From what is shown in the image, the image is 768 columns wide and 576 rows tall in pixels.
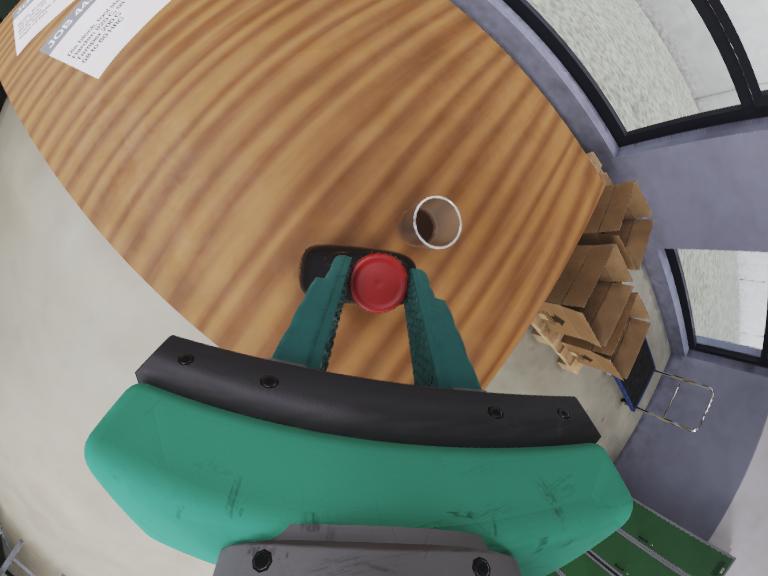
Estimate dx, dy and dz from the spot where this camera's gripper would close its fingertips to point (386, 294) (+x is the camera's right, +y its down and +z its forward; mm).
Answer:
(5, 11, -14)

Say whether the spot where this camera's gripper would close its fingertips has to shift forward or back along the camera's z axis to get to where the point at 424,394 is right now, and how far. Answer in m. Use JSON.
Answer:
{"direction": "back", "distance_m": 0.132}

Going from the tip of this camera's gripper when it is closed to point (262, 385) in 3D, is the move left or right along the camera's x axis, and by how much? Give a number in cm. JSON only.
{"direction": "left", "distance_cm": 2.5}

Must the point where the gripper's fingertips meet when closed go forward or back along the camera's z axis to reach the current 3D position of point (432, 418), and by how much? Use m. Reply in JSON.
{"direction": "back", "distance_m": 0.140}

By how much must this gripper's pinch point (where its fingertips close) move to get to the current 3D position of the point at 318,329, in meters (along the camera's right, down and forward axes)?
(-0.021, 0.022, -0.094)

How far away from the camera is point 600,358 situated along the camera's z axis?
1282 millimetres

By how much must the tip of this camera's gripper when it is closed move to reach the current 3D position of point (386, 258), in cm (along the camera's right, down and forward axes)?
(0.5, -1.2, -1.6)

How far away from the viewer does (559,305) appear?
1.21 m

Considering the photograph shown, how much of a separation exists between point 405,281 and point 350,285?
0.04m

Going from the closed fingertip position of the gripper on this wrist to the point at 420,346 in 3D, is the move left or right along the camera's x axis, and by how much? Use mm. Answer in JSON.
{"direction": "right", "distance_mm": 20}

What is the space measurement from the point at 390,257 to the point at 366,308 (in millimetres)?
36

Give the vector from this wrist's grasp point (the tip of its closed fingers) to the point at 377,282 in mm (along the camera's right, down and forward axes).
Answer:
(0, 3, -14)

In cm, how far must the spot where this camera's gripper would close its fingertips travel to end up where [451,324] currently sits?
8.0

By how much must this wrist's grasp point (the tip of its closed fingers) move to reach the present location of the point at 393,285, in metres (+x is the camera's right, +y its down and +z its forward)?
(0.010, 0.005, -0.014)

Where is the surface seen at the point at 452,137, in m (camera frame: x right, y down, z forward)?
(0.118, -0.259, 0.477)

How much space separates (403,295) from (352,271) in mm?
36

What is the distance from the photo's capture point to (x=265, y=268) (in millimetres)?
413

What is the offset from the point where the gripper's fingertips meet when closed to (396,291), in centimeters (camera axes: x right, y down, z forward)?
(1.2, 0.9, -1.3)

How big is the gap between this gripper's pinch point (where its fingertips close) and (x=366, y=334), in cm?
26.8

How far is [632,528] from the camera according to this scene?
4.503 ft
